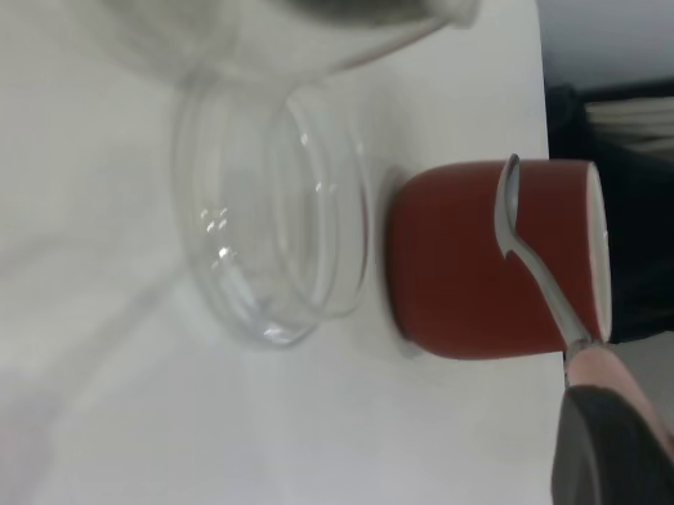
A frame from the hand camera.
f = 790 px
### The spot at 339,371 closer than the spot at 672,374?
yes

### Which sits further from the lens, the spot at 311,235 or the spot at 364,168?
the spot at 364,168

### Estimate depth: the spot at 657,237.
120 centimeters

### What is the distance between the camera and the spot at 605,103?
133 centimeters

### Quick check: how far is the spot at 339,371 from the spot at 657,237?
103 centimeters

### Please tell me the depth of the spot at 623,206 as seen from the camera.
123 centimeters

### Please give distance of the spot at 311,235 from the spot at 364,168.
7 centimeters

